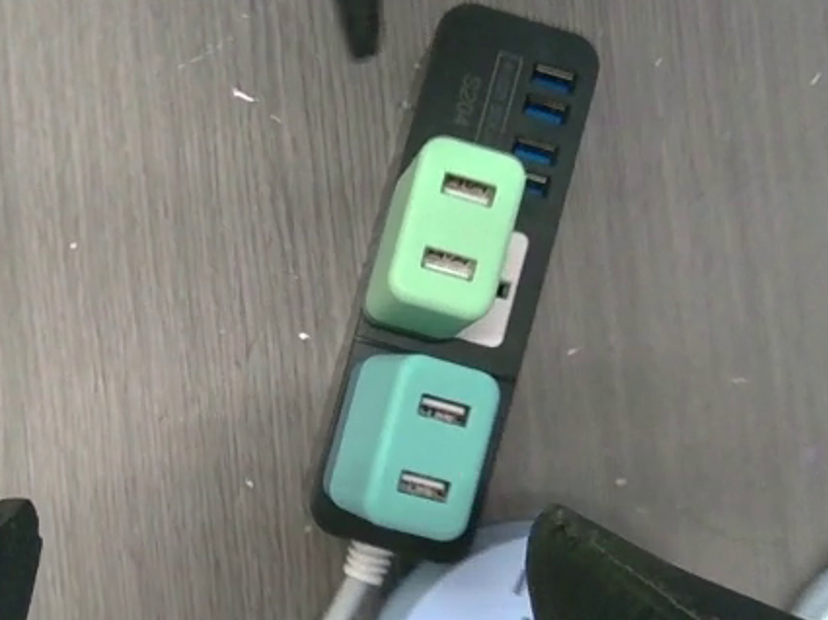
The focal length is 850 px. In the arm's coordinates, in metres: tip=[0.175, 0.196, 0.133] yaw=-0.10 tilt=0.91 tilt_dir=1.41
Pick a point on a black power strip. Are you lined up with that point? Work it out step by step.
Black power strip: at (505, 92)
Going straight down, the gripper lands at: (251, 489)
Gap right in the picture ≈ 0.071 m
Gap up in the picture ≈ 0.115 m
Picture right, in the arm's axes = (cos(yaw), sin(yaw)) = (cos(-0.10), sin(-0.10)) = (0.995, -0.100)
Picture up, in the arm's axes = (-sin(yaw), cos(yaw)) = (0.100, 0.995)
Move = gap right × picture right + gap up × picture up = 0.071 × (0.995, -0.100) + 0.115 × (0.100, 0.995) = (0.082, 0.107) m
Goal = tip + move = (0.175, 0.196) + (0.082, 0.107) = (0.257, 0.303) m
Distance to move = √(0.082² + 0.107²) = 0.135 m
Lined up (within 0.02 m)? 0.135 ≥ 0.02, so no
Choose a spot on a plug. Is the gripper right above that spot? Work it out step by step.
Plug: at (419, 418)
Going straight down, the gripper lands at: (251, 489)
Gap right in the picture ≈ 0.036 m
Gap up in the picture ≈ 0.020 m
Picture right, in the arm's axes = (cos(yaw), sin(yaw)) = (cos(-0.10), sin(-0.10)) = (0.995, -0.100)
Picture up, in the arm's axes = (-sin(yaw), cos(yaw)) = (0.100, 0.995)
Move = gap right × picture right + gap up × picture up = 0.036 × (0.995, -0.100) + 0.020 × (0.100, 0.995) = (0.038, 0.016) m
Goal = tip + move = (0.175, 0.196) + (0.038, 0.016) = (0.213, 0.212) m
Distance to move = √(0.038² + 0.016²) = 0.041 m
Lined up (within 0.02 m)? 0.041 ≥ 0.02, so no
